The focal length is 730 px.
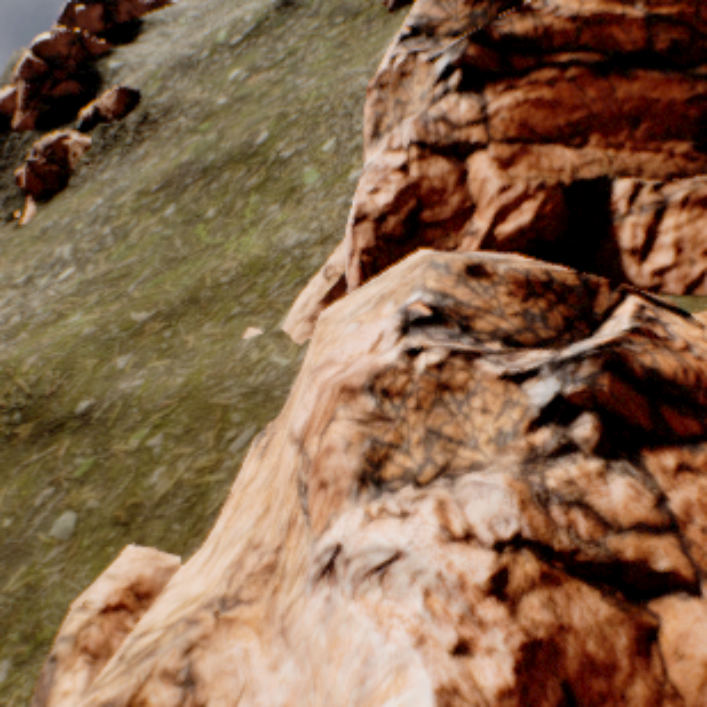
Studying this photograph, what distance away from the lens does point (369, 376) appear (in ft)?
48.5

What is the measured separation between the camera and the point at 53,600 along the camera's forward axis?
80.4 feet

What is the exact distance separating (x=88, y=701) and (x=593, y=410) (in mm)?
13649

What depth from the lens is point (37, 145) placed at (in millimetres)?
62381

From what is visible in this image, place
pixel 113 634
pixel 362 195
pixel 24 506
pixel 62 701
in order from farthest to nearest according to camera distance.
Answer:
pixel 24 506 → pixel 362 195 → pixel 113 634 → pixel 62 701

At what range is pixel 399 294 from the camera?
55.7ft

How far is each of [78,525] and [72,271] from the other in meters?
24.8

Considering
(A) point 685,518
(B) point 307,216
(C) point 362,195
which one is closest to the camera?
(A) point 685,518

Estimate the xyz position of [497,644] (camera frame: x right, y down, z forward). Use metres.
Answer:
(2.03, 4.12, 10.02)

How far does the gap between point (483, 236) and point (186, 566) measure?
44.8ft

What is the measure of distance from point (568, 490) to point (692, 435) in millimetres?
3138

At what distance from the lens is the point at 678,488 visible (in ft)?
39.3

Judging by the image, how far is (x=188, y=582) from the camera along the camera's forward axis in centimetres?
2055

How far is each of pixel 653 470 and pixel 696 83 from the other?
55.7 ft

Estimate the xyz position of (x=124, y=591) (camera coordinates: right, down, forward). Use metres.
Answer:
(-6.74, 7.04, 20.97)

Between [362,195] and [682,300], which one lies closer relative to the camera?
[682,300]

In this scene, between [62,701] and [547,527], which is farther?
[62,701]

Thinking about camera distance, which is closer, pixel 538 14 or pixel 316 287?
pixel 538 14

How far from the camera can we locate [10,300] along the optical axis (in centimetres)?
4740

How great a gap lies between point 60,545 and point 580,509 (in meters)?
21.2

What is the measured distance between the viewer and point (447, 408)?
1360 cm

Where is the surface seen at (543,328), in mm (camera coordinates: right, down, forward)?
(4170, -498, 16223)

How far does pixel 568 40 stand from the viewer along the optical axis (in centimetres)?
2487
